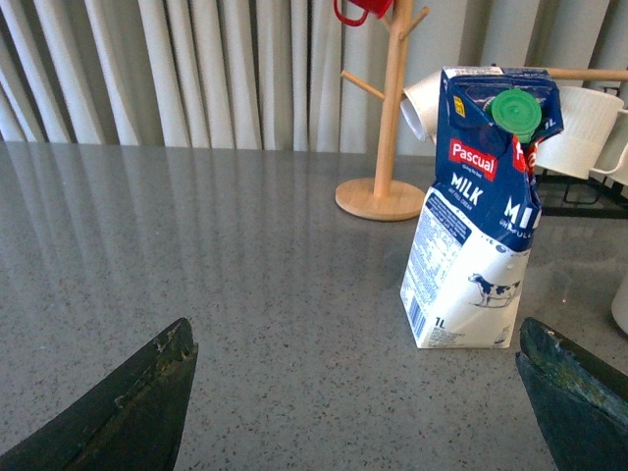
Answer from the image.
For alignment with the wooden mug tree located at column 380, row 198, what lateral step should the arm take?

Right 8.1 cm.

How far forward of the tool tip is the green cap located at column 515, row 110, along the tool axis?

15.5 cm.

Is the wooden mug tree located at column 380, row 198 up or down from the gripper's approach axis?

Down.

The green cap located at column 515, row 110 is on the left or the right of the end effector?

Right.

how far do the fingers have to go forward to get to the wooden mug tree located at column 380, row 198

41.1 cm.

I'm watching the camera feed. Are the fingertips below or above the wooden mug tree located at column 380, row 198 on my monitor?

Below.

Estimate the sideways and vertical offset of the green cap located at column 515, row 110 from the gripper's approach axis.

Right 10.8 cm, up 2.3 cm.

